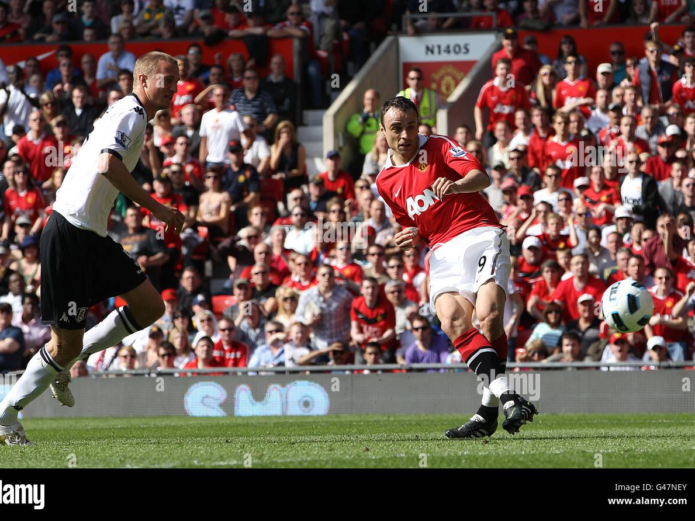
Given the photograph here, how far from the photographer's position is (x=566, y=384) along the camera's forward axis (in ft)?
44.2

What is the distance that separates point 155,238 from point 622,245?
642cm

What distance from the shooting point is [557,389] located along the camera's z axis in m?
13.5

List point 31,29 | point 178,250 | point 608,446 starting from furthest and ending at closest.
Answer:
point 31,29
point 178,250
point 608,446

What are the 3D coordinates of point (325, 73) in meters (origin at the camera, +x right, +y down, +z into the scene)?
(-0.39, -3.34, 21.14)

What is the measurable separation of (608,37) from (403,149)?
12221 mm

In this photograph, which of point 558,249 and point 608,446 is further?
point 558,249

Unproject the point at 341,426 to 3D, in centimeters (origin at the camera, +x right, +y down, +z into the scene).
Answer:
(-5, 152, 1085)

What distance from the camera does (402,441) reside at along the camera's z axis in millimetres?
7996

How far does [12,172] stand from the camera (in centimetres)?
1865

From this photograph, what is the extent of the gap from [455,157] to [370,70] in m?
12.1

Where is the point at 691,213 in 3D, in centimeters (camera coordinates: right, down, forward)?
(456, -62, 1576)

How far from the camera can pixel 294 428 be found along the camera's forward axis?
1067cm

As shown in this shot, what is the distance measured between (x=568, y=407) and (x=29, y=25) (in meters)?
14.0

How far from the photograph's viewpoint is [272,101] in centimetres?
1968

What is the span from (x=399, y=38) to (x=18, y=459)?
1519cm

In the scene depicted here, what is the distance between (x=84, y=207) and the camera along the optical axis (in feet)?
25.7

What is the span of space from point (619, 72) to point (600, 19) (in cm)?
189

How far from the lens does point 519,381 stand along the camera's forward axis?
44.1ft

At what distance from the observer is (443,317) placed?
8155 millimetres

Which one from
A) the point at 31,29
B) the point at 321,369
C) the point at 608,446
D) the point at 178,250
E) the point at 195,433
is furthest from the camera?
the point at 31,29

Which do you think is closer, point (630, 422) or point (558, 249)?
point (630, 422)
